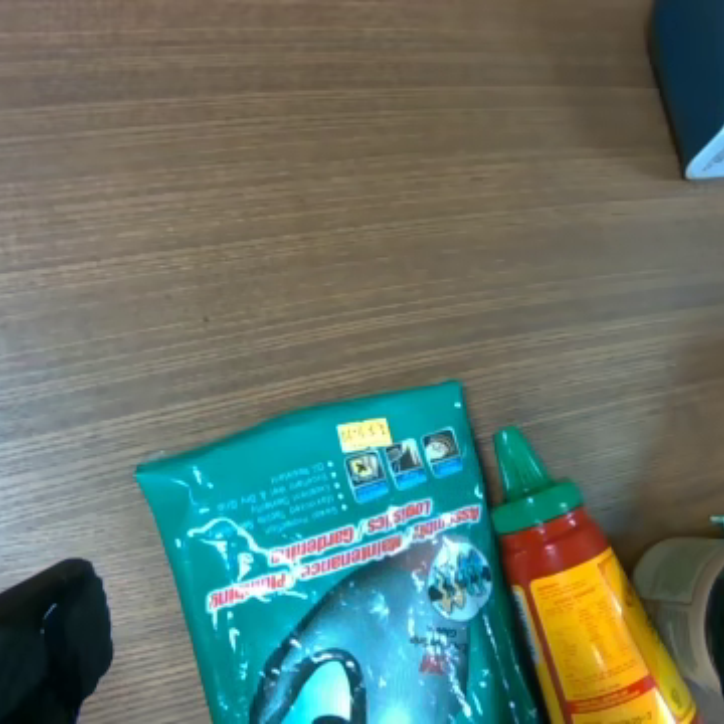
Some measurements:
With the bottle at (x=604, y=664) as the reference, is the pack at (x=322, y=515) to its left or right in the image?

left

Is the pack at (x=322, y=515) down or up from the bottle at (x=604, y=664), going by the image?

up

